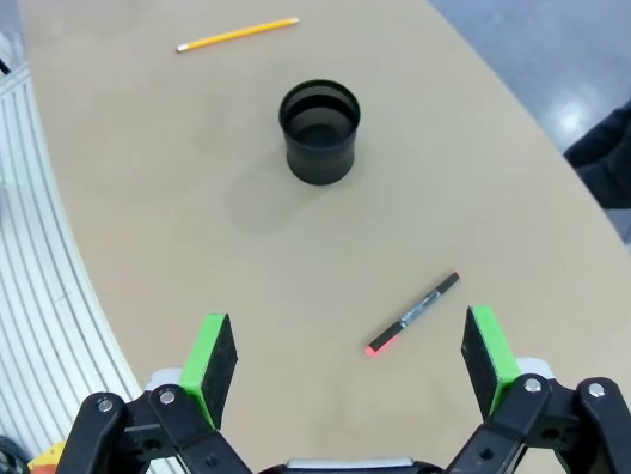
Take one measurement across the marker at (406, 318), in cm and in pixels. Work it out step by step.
Actual size ≈ 13.4 cm
Edges: (367, 354), (457, 273)
Apparent size = sqrt((457 - 367)^2 + (354 - 273)^2) = 121 px
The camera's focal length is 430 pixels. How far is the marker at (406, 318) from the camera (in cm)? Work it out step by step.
Depth = focal length * actual size / apparent size = 430 * 13.4 / 121 = 47.6 cm
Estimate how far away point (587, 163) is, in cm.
124.6
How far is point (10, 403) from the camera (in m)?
0.508
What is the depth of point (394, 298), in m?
0.468
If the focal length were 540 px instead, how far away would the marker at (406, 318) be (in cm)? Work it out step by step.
Depth = focal length * actual size / apparent size = 540 * 13.4 / 121 = 59.8 cm
